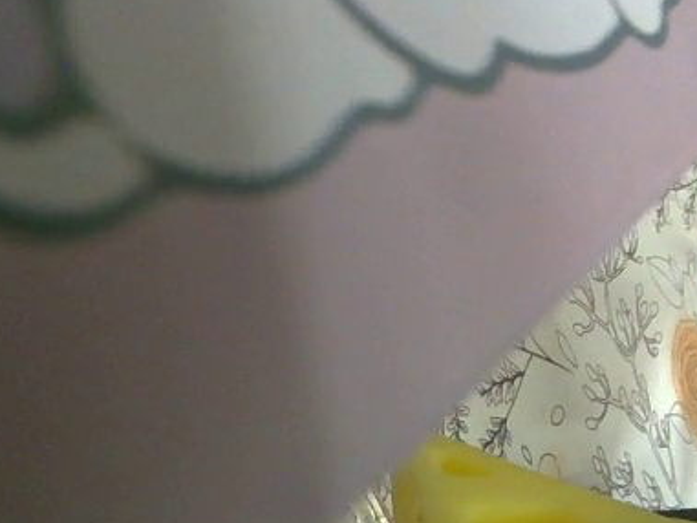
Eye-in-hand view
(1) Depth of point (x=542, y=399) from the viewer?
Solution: 167 mm
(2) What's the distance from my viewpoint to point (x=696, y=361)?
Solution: 235 mm
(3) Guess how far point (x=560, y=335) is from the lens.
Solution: 178 mm
